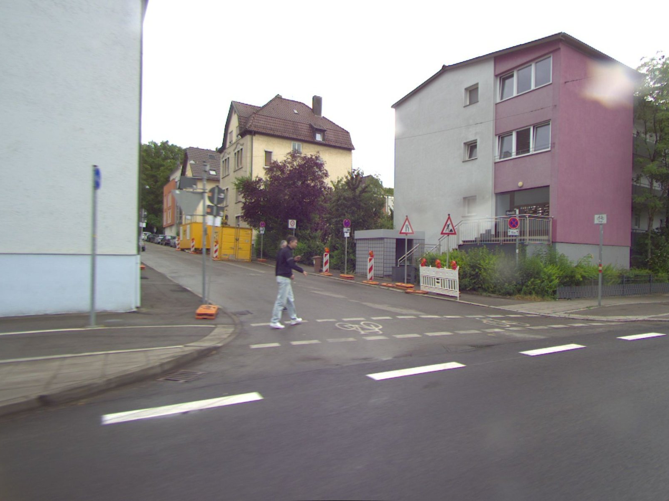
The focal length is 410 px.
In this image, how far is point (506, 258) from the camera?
15738 millimetres

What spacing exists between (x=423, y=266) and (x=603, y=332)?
315 inches

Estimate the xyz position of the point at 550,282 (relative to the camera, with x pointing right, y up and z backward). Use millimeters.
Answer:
(7924, -1124, -14965)

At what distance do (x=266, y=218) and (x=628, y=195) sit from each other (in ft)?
84.5

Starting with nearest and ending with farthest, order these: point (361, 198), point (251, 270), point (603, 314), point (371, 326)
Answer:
point (371, 326)
point (603, 314)
point (251, 270)
point (361, 198)

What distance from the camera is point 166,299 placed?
11.4 meters

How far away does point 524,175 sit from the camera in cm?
1782

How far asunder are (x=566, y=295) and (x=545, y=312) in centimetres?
440

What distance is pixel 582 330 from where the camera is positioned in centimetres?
857

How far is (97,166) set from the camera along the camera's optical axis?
954cm

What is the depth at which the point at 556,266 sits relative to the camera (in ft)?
50.5

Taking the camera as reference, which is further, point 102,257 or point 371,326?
point 102,257

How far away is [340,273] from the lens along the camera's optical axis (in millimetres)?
21256

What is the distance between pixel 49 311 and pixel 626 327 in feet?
40.7

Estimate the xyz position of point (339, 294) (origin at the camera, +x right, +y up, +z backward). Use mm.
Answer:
(171, -1385, -13625)

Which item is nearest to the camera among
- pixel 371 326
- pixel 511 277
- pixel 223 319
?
pixel 371 326

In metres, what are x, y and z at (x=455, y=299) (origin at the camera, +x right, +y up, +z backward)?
(4.19, -1.65, -14.18)

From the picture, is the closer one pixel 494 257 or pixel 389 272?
pixel 494 257

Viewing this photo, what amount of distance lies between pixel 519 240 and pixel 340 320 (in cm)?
1031

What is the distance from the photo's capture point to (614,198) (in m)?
19.2

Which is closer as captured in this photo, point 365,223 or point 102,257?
point 102,257

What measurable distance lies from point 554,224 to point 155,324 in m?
15.4

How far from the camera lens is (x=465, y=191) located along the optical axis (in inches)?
808
